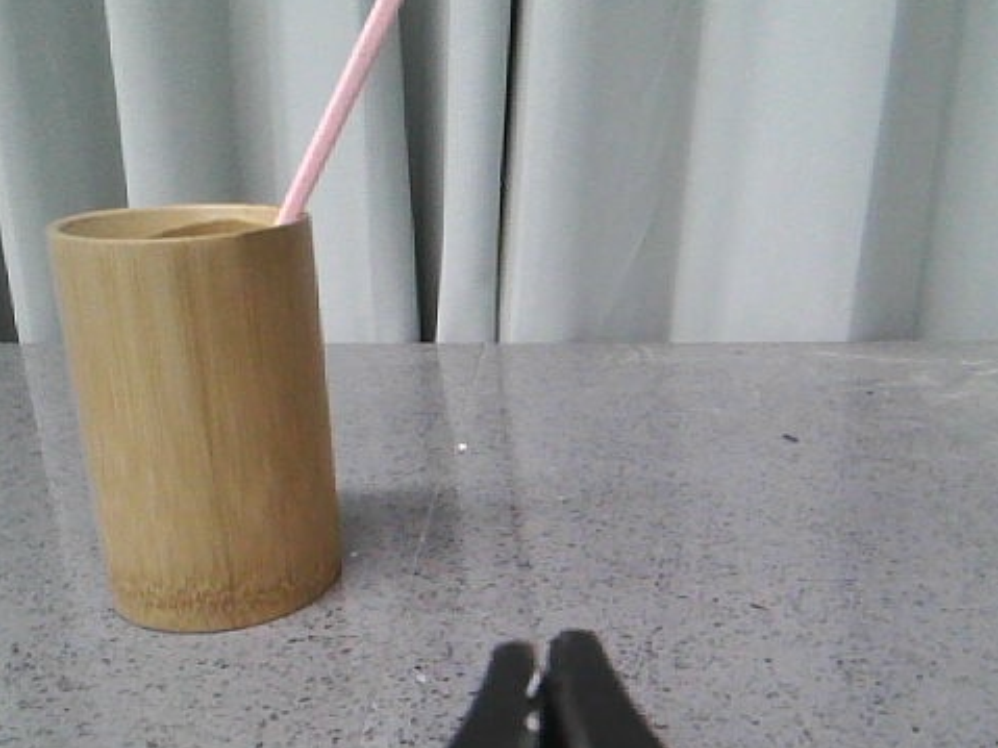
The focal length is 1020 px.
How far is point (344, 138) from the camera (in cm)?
65.5
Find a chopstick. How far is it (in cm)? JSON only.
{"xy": [348, 88], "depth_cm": 32.7}
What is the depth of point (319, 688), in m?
0.31
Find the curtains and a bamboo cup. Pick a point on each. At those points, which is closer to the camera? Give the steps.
Curtains: pixel (755, 146), depth ≈ 67.1 cm
Bamboo cup: pixel (198, 419), depth ≈ 31.3 cm
Compare the depths: 31.3 < 67.1
Closer: bamboo cup
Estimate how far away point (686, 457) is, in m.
0.49
